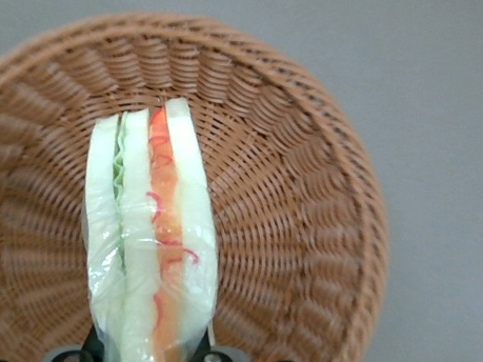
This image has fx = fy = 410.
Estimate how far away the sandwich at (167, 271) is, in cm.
14.2
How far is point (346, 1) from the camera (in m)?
0.284
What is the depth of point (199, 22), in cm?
23.1
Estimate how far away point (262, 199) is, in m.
0.282
